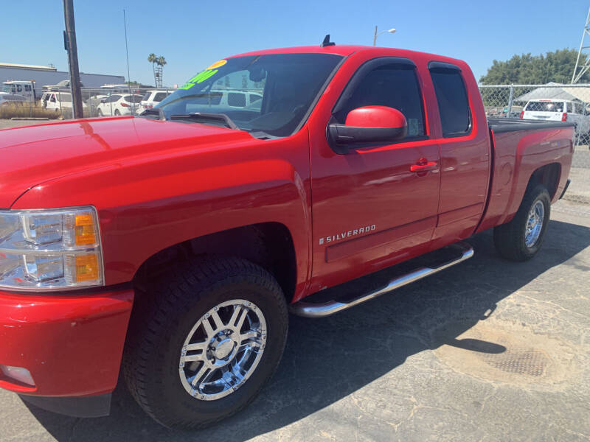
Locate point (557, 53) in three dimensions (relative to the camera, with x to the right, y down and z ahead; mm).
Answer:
(44318, -28361, 76750)

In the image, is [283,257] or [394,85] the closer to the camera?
[283,257]

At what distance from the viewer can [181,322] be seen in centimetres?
193

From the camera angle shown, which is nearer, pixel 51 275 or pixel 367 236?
pixel 51 275

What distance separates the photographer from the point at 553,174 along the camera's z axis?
4.80m

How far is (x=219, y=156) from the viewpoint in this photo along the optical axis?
203cm

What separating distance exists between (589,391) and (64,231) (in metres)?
2.88

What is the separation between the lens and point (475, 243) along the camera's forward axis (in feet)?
17.3

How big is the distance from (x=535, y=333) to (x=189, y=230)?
2697 mm

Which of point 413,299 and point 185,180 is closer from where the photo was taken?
point 185,180

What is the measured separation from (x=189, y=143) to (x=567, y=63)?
8974 centimetres

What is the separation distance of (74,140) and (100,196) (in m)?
0.65

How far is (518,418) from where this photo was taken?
7.78 feet

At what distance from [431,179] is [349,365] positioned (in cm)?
131

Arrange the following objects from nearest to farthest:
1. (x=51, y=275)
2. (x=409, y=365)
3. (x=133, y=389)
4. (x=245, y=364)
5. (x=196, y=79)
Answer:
(x=51, y=275) → (x=133, y=389) → (x=245, y=364) → (x=409, y=365) → (x=196, y=79)

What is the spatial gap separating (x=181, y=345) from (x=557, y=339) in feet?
8.77

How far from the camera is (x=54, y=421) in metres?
2.24

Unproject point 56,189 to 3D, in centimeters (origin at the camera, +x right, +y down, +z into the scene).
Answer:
(-86, -11, 163)

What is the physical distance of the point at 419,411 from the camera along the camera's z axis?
240cm

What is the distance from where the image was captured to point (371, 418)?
7.67ft

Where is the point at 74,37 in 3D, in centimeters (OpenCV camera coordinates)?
(-390, -324, 804)

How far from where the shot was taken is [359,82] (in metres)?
2.71

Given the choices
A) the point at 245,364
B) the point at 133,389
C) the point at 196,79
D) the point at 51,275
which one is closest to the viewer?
the point at 51,275
